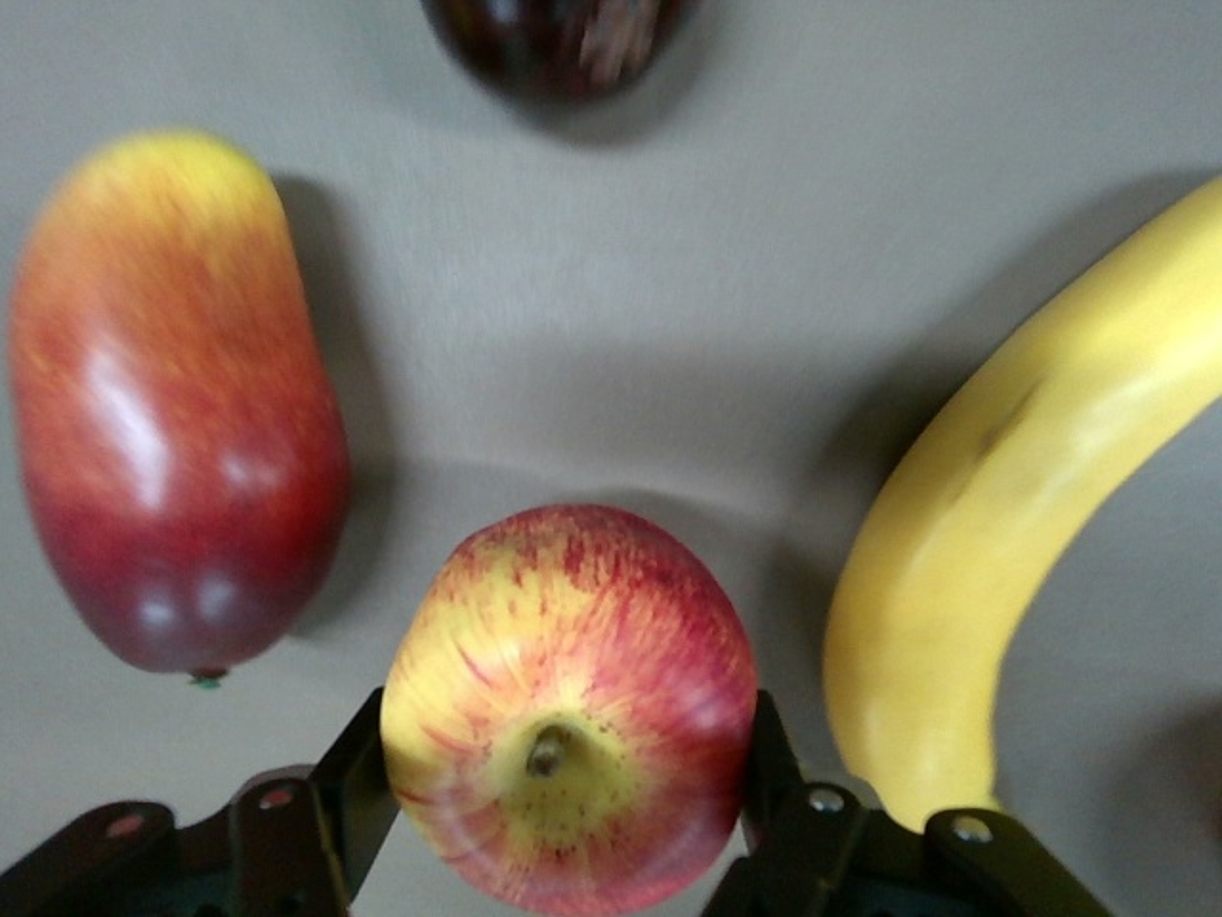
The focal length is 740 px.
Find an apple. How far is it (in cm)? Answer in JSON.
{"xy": [569, 692], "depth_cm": 12.3}
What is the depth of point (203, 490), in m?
0.147
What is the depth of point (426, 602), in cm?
13.6
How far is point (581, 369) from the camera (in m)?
0.194
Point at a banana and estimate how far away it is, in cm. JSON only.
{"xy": [1114, 367], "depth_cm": 15.3}
